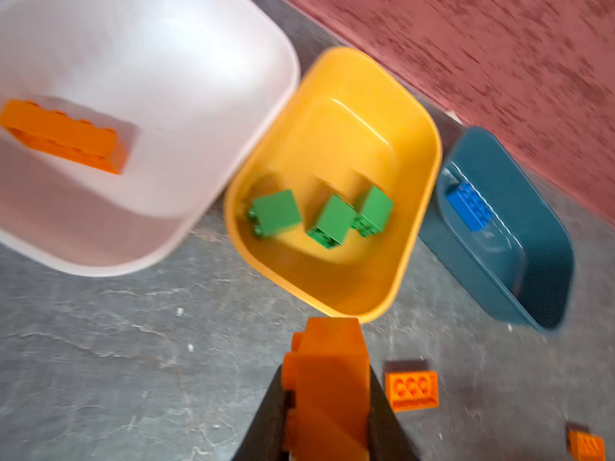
How far back from the lens is the spot at (405, 143) in metres?

approximately 0.322 m

What is the direct line distance between the spot at (255, 303) and the flat orange brick at (328, 359) in metres?

approximately 0.192 m

distance camera the spot at (566, 116)
(in metres)

approximately 0.382 m

Which sits in front relative to the camera, the flat orange brick at (328, 359) or the white tub at (196, 80)?

the flat orange brick

What's the camera depth reading for the spot at (466, 431) in metres?

approximately 0.299 m

I want to know how far the spot at (255, 303) is from the camera. (in metres)

approximately 0.248 m

the camera and the spot at (521, 152) less than 0.67 m apart? (yes/no)

yes

please estimate depth for the spot at (607, 392)
(in metres)

approximately 0.409 m

